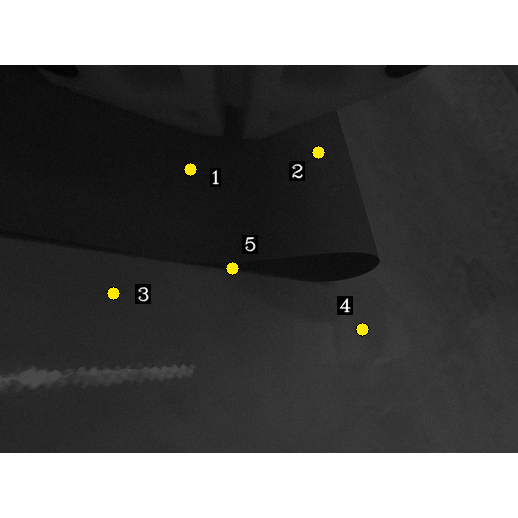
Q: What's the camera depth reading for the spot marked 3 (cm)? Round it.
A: 6 cm
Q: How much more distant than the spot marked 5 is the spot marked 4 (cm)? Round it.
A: 3 cm
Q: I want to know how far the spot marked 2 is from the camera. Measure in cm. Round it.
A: 11 cm
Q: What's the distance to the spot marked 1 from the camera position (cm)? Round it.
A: 8 cm
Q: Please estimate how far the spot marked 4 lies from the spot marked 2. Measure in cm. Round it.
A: 5 cm
